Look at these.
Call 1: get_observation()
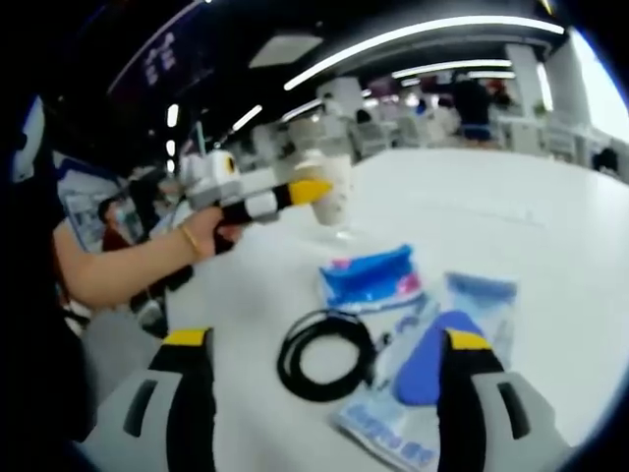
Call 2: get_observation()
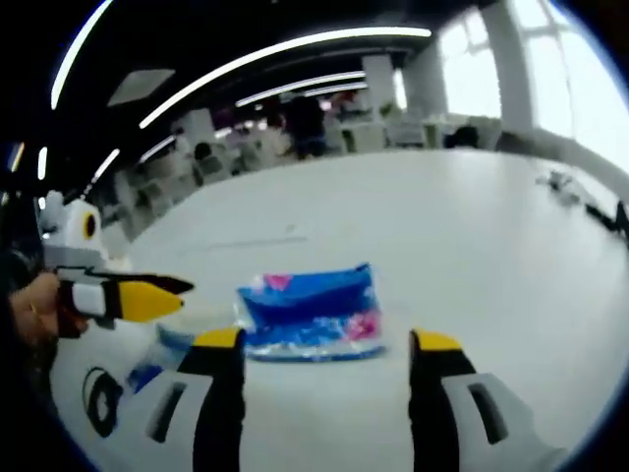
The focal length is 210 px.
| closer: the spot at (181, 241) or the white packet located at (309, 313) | white packet located at (309, 313) |
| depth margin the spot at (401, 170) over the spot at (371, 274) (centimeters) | 36.6 |
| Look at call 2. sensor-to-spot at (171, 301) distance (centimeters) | 10.9 |
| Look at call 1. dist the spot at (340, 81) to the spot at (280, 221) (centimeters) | 433.9 |
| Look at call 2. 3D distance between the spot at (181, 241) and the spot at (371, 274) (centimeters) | 47.3 |
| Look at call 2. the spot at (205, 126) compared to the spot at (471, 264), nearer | spot at (471, 264) |
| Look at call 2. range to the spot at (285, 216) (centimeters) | 40.8 |
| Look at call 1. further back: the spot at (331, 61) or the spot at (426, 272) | spot at (331, 61) |
